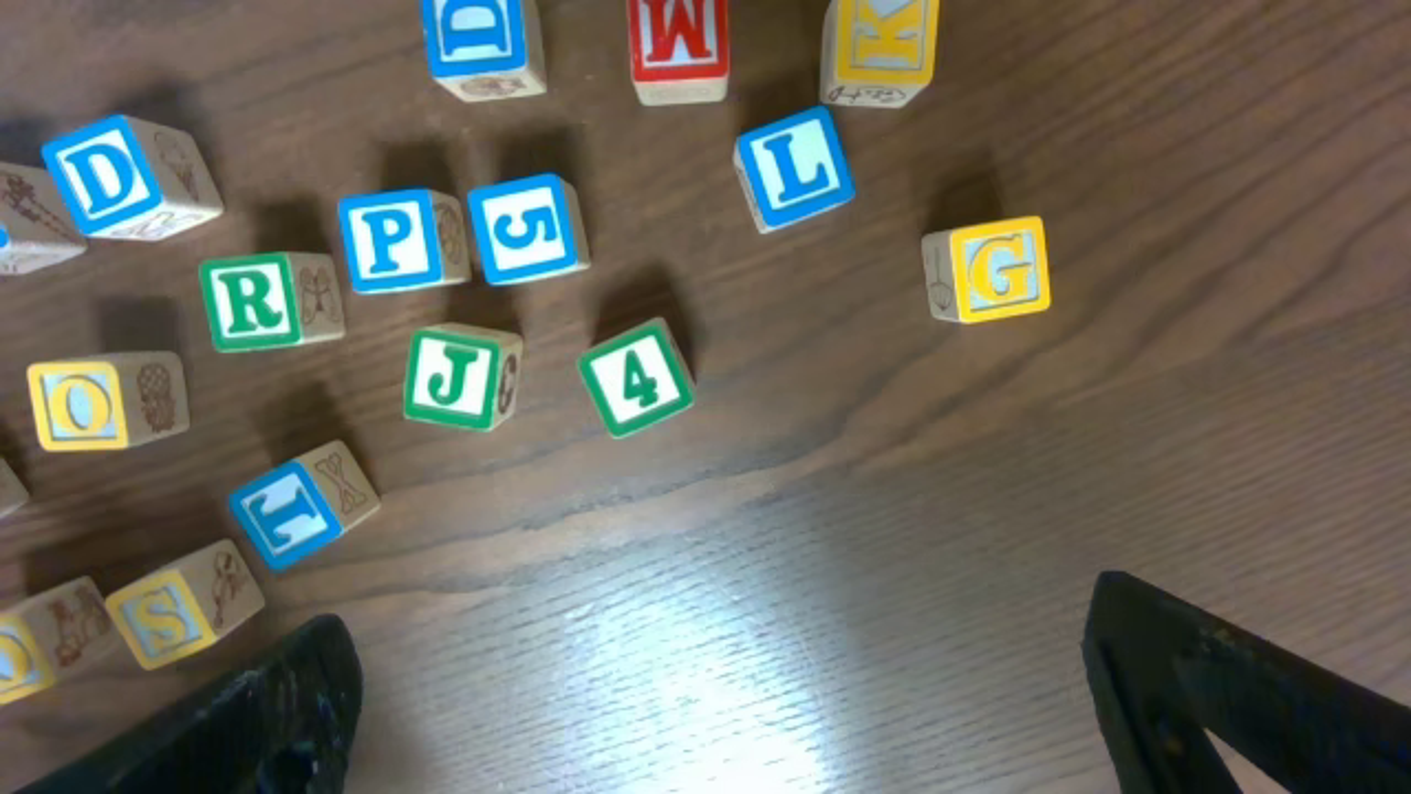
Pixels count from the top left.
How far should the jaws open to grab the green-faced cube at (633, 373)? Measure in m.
0.032

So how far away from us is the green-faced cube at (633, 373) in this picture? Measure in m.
0.233

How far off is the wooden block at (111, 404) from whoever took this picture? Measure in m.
0.236

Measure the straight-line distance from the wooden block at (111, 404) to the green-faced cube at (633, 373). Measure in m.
0.175

